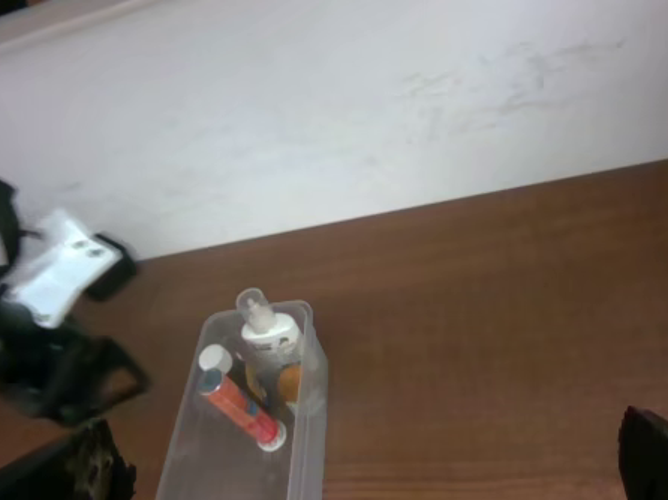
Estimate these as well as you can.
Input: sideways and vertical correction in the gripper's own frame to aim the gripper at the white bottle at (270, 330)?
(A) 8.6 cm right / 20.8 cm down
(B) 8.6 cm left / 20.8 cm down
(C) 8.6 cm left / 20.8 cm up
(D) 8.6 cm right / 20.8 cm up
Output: B
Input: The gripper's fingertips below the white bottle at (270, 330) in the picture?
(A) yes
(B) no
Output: A
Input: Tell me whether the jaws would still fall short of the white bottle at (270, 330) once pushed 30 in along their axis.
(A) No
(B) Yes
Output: A
